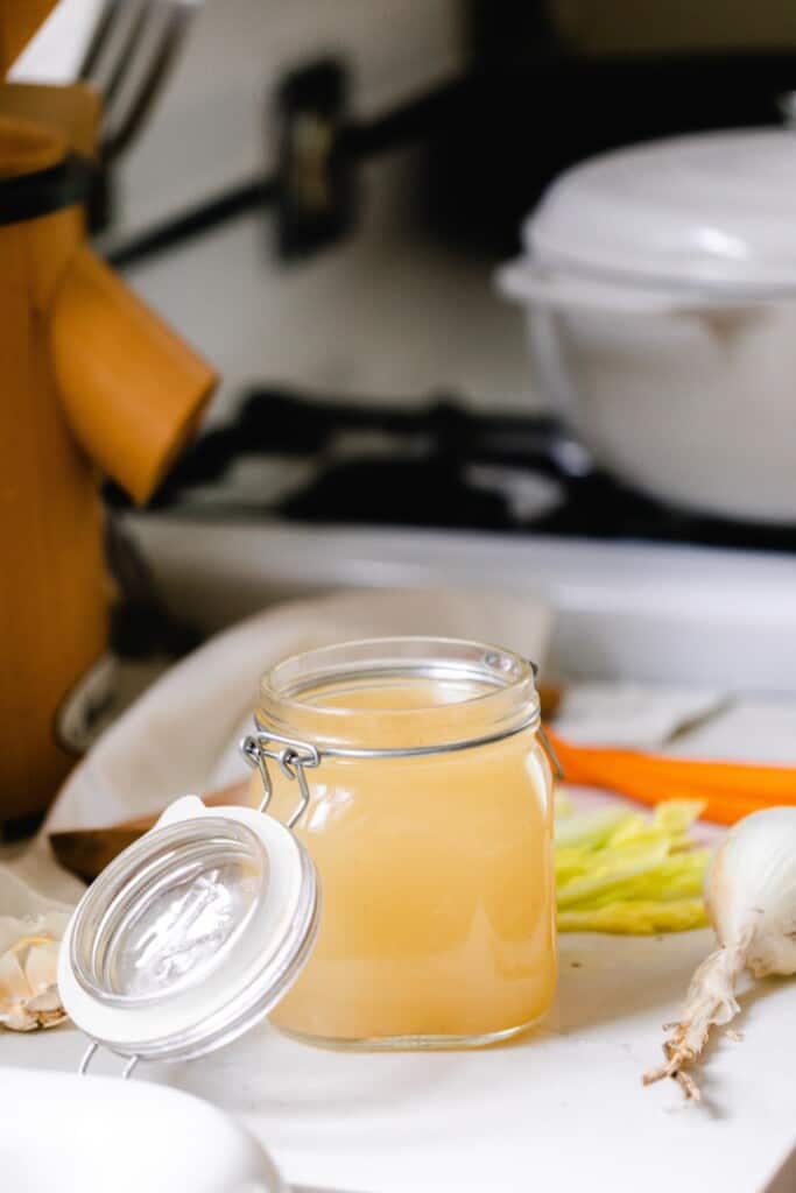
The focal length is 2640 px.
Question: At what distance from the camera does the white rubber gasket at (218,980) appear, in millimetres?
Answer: ~756 millimetres

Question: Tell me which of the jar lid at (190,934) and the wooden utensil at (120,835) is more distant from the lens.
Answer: The wooden utensil

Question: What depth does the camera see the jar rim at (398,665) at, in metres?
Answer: ~0.871 metres

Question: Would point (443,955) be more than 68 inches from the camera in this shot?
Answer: No

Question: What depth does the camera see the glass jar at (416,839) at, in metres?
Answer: ~0.789 metres

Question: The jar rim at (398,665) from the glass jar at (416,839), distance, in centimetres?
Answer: ~9.6 centimetres

